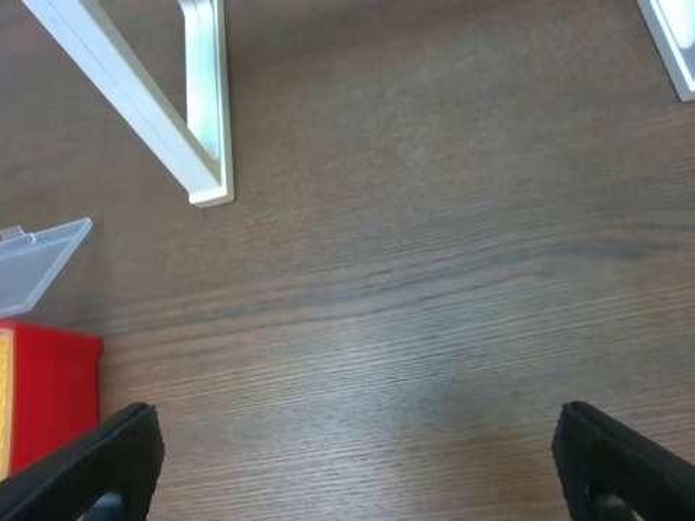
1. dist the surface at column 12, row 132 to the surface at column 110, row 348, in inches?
That's roughly 8.0 inches.
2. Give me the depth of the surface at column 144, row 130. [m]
Depth: 0.249 meters.
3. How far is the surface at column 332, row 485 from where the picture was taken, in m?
About 0.238 meters from the camera.
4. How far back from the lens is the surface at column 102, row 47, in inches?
8.2 inches, roughly.
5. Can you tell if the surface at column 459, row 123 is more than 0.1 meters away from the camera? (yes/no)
Yes.
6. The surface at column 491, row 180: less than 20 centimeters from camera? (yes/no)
No.
